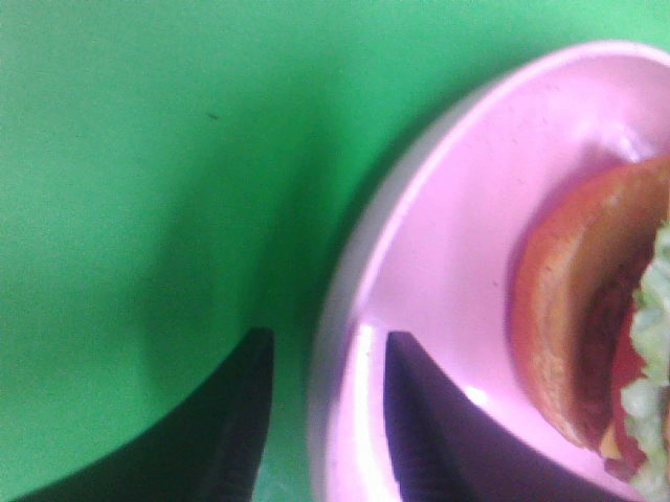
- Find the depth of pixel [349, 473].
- Roughly 13.8 cm
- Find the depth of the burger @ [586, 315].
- Roughly 14.7 cm
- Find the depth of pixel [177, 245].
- Roughly 11.7 cm
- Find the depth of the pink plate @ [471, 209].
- Roughly 14.4 cm
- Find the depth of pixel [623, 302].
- Roughly 14.6 cm
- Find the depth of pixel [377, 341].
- Roughly 13.6 cm
